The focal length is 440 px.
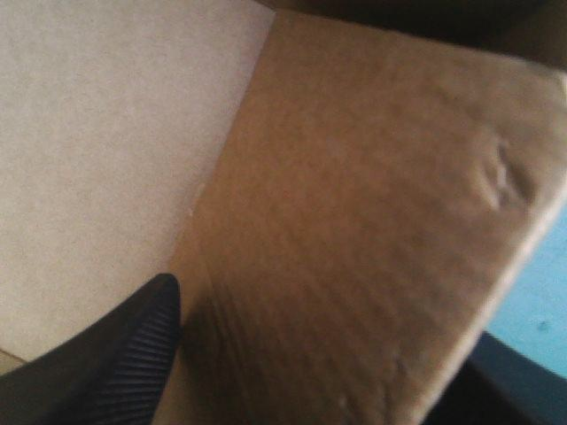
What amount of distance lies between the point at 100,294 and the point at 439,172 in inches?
5.99

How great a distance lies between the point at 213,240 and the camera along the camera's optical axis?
0.459 feet

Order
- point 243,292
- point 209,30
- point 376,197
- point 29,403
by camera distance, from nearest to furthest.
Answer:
1. point 29,403
2. point 376,197
3. point 243,292
4. point 209,30

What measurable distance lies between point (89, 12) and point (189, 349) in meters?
0.121

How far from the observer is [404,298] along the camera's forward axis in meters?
0.073

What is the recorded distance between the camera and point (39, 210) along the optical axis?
17.5 cm

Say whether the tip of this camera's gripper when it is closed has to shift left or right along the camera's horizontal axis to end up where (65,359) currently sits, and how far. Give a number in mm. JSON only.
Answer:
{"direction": "left", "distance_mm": 39}

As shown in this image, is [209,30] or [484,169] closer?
[484,169]

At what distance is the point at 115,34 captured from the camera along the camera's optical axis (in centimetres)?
15.9

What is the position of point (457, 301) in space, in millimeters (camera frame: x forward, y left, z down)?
(66, -26, 16)

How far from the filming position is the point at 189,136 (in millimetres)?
165

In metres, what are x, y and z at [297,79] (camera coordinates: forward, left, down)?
(0.126, -0.004, -0.032)

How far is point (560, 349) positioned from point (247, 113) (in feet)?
0.476

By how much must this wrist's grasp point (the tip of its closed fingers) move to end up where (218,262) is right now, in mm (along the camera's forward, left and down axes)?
(8, 20, -11)

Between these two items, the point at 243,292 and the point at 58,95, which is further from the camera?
the point at 58,95

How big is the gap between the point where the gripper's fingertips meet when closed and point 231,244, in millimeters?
24

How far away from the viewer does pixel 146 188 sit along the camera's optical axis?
0.170 metres

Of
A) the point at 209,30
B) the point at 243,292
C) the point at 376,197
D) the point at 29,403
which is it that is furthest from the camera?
the point at 209,30

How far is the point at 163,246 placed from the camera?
0.174 meters

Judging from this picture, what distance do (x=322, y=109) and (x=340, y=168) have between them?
0.068 feet

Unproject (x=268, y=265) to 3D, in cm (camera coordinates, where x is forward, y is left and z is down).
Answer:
(10.6, 0.3, 1.8)

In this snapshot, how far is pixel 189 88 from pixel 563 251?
147mm

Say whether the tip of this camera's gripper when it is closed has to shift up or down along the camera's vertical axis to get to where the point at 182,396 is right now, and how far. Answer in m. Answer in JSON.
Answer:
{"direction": "down", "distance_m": 0.024}

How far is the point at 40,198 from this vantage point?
0.571ft

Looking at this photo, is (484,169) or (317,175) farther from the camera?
(317,175)

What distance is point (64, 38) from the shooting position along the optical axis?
160mm
